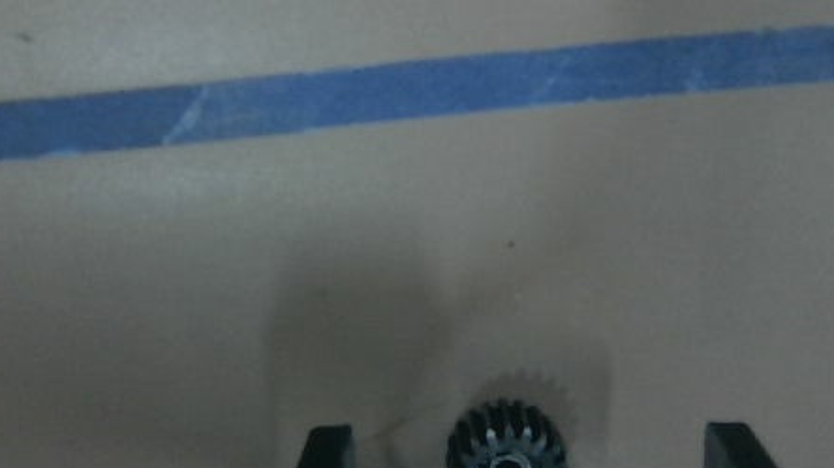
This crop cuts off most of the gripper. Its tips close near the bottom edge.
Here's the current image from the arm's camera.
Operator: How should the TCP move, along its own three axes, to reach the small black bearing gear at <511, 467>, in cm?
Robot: 0.3 to the left; 0.2 down; 0.4 forward
